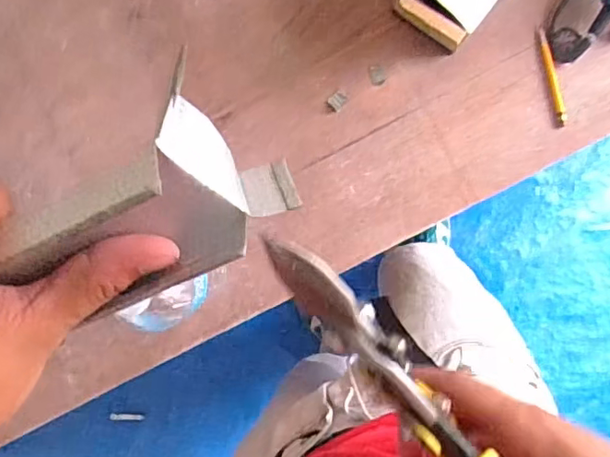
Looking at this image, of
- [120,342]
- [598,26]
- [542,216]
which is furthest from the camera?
[542,216]

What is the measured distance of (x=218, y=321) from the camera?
0.71m

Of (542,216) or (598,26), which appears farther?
(542,216)

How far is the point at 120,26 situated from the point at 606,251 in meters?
1.26

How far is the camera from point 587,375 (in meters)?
1.44

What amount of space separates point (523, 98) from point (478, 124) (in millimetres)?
60

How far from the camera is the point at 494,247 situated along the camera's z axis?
1.42m

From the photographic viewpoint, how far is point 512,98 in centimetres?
68.0

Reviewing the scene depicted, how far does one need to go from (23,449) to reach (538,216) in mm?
1505

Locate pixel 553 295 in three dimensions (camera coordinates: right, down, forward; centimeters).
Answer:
(61.9, 16.6, 142.9)

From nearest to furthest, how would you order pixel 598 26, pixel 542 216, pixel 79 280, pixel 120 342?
1. pixel 79 280
2. pixel 598 26
3. pixel 120 342
4. pixel 542 216

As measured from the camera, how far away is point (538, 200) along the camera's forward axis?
1.41m

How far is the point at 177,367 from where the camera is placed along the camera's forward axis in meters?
1.50

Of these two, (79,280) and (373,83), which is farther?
(373,83)

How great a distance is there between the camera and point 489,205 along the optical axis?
1.41 m

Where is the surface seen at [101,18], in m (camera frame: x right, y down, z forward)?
(-0.253, -0.261, 0.693)

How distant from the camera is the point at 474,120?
2.254 ft

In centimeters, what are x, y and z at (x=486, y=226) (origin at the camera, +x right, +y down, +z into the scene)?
(44.9, -0.6, 141.4)

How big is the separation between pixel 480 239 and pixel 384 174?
2.634 feet

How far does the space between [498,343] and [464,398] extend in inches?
12.61

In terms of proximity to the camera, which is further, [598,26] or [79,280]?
[598,26]

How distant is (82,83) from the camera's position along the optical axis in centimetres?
69.7

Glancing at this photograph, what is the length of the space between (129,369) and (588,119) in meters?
0.65
